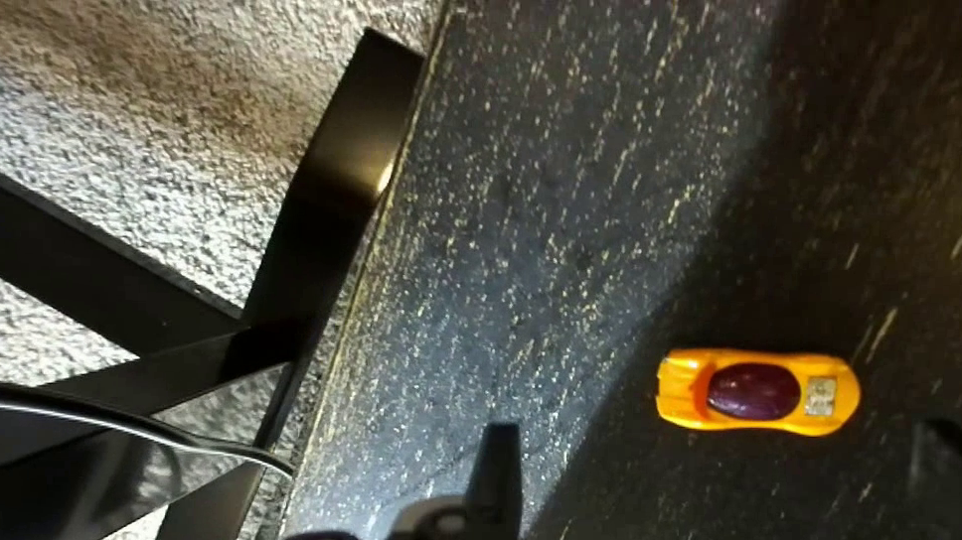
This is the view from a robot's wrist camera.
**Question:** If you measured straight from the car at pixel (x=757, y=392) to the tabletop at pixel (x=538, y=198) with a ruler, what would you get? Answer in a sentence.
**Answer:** As the crow flies, the car to the tabletop is 11.1 centimetres.

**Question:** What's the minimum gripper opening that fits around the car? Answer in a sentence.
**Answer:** In reality, the car is 2.7 centimetres wide.

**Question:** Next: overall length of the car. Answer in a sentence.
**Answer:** The longest measurement of the car is around 7.4 centimetres.

